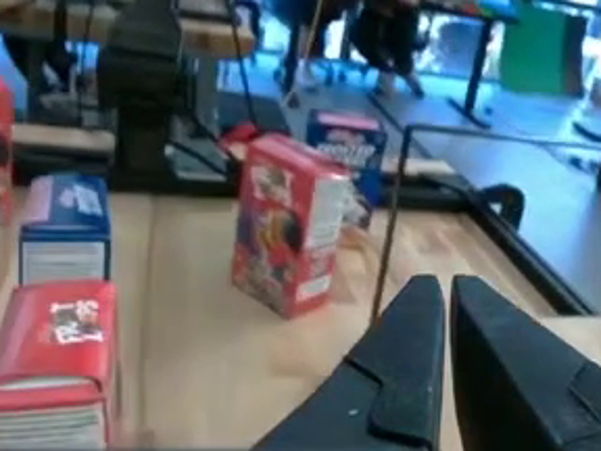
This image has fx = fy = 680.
Judging by depth only, is the surface at (23, 395) nearer to the viewer than the surface at (307, 36)? (yes/no) Answer: yes
What's the depth to the surface at (549, 40) in cm? Answer: 446.0
Could you estimate how far the surface at (395, 318) is from the camera in cm? Answer: 8.7
Distance of the surface at (23, 395) relative to the surface at (74, 145) in cm? Answer: 58.3
Taking depth into account, what's the distance between the surface at (549, 40) and the surface at (520, 351) in cm? Answer: 487.8
